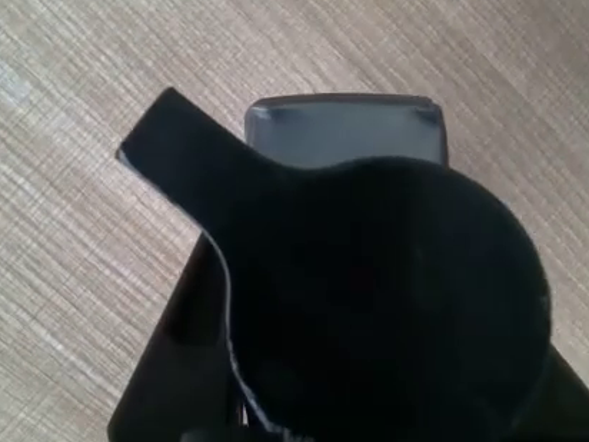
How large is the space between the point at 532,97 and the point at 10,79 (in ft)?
0.67

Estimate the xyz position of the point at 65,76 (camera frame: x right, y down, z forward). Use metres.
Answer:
(-0.085, -0.054, 0.171)

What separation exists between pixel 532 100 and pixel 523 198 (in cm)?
4.0

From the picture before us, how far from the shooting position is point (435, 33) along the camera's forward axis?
0.19 meters

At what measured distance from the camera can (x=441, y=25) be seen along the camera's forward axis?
189mm

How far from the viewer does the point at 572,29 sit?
19.7 cm

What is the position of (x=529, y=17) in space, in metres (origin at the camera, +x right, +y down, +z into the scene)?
(0.097, -0.083, 0.194)

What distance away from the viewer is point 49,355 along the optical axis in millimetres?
177

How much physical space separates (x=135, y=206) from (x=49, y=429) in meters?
0.09

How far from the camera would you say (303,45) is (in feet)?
0.60

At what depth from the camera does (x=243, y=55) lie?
179mm

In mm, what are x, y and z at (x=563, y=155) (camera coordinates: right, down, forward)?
(114, -28, 200)

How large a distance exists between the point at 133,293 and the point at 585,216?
0.19 metres

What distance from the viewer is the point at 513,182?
0.20 meters

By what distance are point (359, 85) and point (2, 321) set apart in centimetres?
16.6

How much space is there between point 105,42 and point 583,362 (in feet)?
0.78

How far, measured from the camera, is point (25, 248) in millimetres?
173

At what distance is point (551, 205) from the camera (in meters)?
0.20
